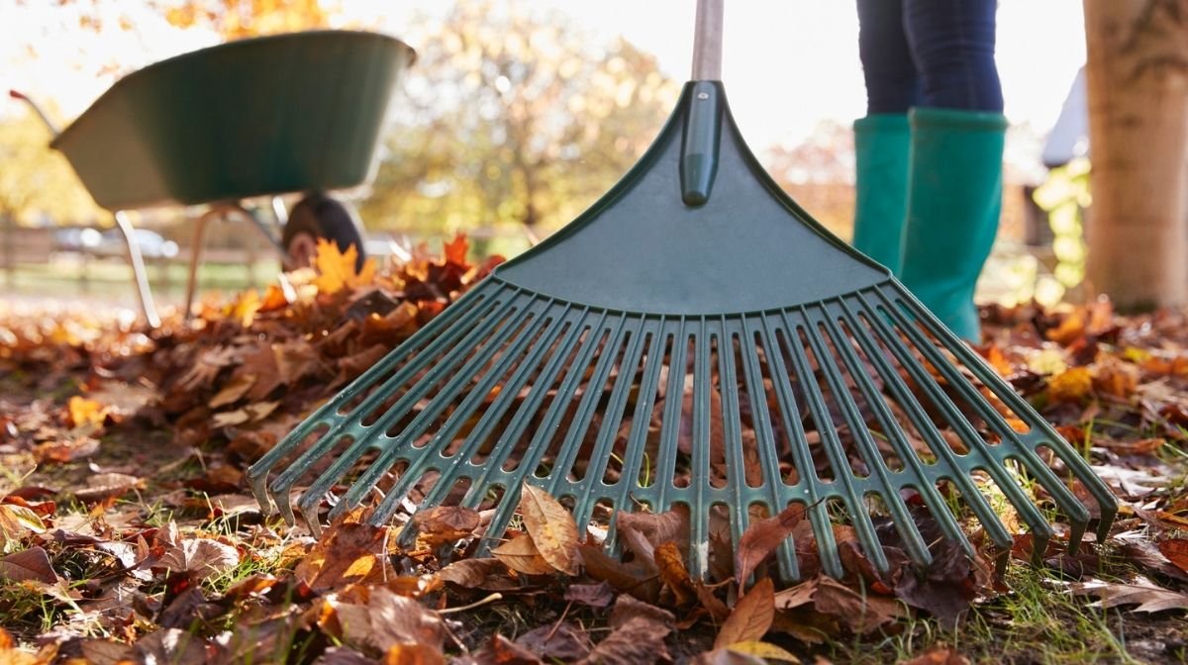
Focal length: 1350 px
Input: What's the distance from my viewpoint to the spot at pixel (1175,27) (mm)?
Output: 3602
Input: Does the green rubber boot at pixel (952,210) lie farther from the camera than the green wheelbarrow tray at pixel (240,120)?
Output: No
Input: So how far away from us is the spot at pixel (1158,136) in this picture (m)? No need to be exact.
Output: 3.73
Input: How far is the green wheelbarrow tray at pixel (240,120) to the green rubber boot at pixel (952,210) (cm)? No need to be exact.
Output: 165
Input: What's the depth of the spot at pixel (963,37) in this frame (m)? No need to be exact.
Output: 2.05
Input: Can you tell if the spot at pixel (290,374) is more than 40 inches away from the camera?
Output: Yes
